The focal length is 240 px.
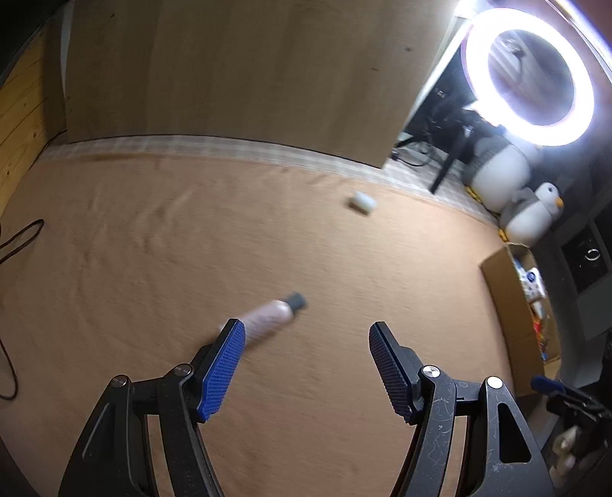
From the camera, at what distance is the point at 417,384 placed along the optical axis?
68 mm

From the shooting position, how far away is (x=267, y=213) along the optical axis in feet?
0.857

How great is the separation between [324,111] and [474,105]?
1.078 feet

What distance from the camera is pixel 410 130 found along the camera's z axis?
0.442m

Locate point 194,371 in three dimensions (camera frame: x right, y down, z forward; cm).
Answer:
(-4.1, 4.1, 7.3)

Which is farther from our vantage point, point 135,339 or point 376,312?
point 376,312

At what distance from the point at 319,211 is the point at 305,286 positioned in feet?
0.345

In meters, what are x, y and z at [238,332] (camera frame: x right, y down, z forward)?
(-0.033, 0.035, 0.108)

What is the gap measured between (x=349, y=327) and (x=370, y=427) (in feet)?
0.345

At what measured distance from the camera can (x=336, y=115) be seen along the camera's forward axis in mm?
323

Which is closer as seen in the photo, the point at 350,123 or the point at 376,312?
the point at 376,312

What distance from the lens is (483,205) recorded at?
0.518m

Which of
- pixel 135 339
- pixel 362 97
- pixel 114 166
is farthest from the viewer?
pixel 362 97

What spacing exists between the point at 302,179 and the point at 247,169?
0.077 meters

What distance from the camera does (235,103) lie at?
30.1 centimetres

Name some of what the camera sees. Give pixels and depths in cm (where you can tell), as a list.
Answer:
- small pink bottle (267, 319): 18.6 cm
- lit ring light (529, 76)

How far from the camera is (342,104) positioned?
30.9 centimetres

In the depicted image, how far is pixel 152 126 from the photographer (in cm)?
27.9
